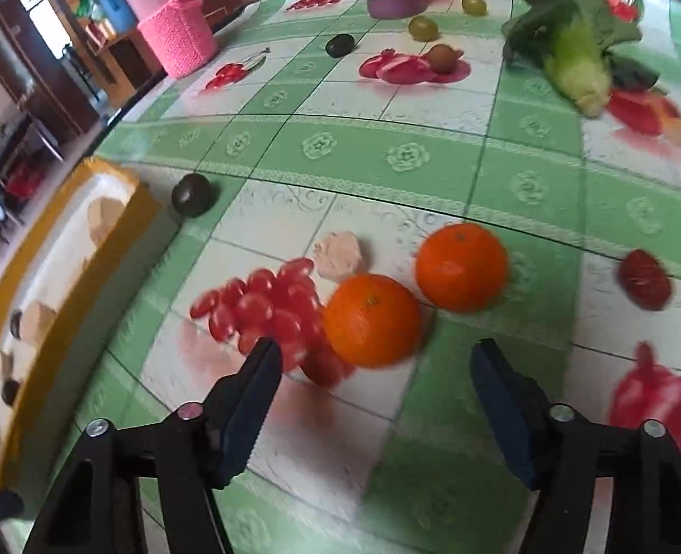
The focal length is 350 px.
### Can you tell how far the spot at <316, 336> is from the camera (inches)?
Roughly 5.7 inches.

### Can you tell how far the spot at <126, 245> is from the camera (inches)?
Roughly 6.8 inches.

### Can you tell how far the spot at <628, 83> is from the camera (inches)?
Roughly 6.3 inches.

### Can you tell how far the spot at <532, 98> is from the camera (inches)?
Roughly 6.9 inches.

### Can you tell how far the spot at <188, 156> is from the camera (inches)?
Roughly 9.6 inches.

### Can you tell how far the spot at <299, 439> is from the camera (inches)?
Roughly 5.0 inches.

